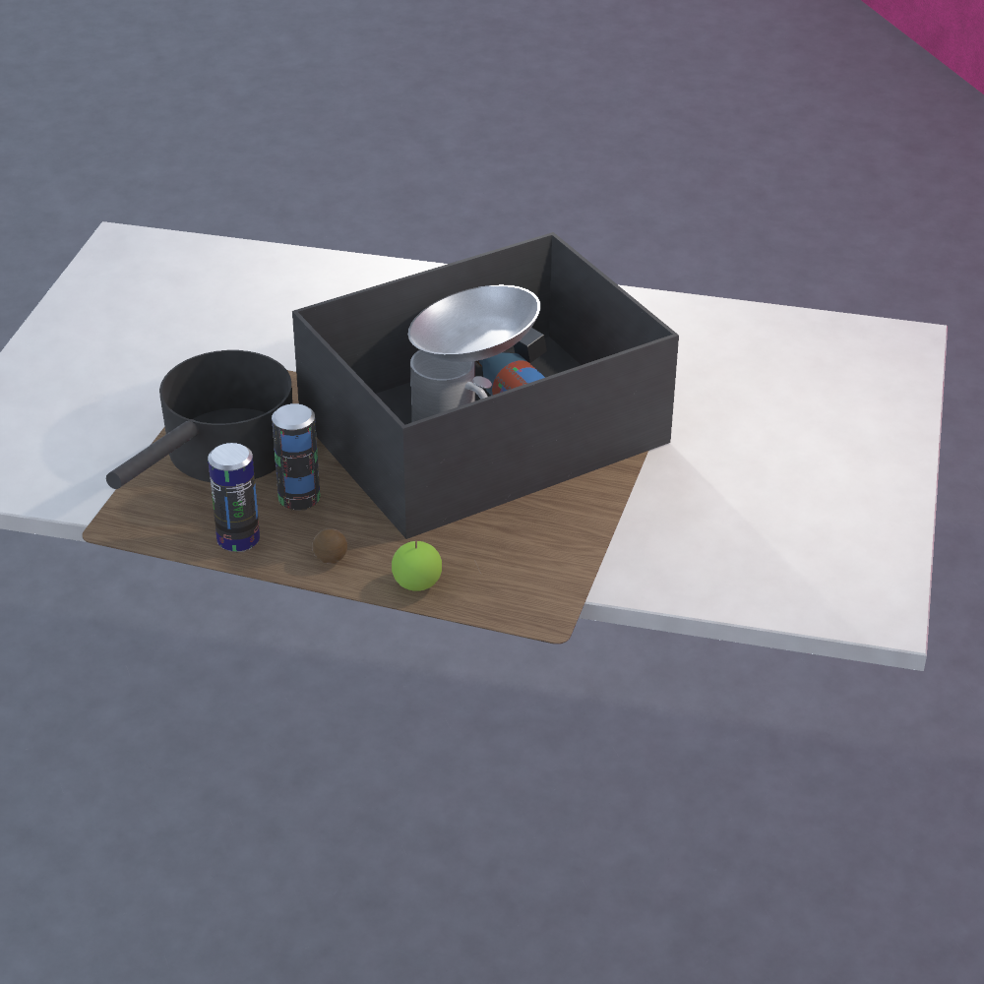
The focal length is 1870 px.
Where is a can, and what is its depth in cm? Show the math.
Position in the image: (234, 497)
Edges: (212, 499), (255, 495)
Span in pixels = sqrt((255 - 212)^2 + (499 - 495)^2) = 43 px
True span: about 5.1 cm
Distance = focal length * true span / span in pixels = 1870 * 5.1 / 43 = 221.8 cm
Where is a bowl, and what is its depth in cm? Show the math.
Position in the image: (474, 323)
Edges: (411, 342), (540, 305)
Span in pixels = sqrt((540 - 411)^2 + (342 - 305)^2) = 134 px
True span: about 17.6 cm
Distance = focal length * true span / span in pixels = 1870 * 17.6 / 134 = 245.6 cm
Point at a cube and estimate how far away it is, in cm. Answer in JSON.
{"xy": [531, 345], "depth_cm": 250.7}
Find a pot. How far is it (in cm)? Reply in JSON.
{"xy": [215, 400], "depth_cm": 252.0}
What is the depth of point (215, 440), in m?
2.364
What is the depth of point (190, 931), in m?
2.830
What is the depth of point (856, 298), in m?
4.255
